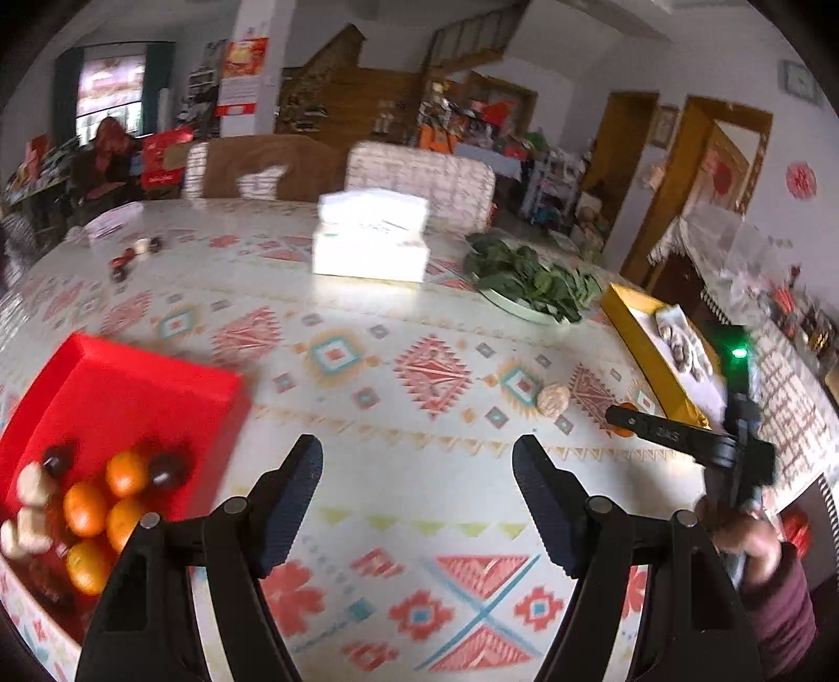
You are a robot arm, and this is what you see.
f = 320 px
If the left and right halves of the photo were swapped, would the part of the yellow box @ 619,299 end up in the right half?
no
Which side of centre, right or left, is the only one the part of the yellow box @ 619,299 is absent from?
left
